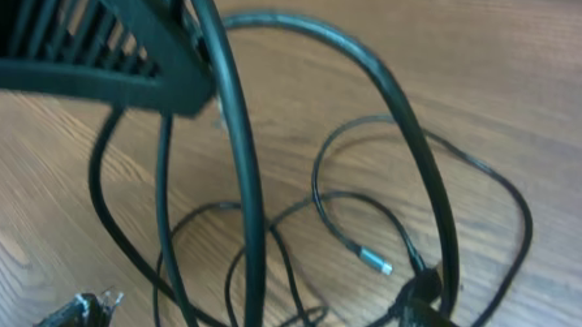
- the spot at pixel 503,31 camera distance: 435 millimeters
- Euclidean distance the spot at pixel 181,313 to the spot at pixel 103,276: 105 millimeters
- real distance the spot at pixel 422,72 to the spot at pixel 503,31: 87 millimeters
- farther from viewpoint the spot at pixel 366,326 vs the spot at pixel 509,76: the spot at pixel 509,76
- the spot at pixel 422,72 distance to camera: 437 millimeters
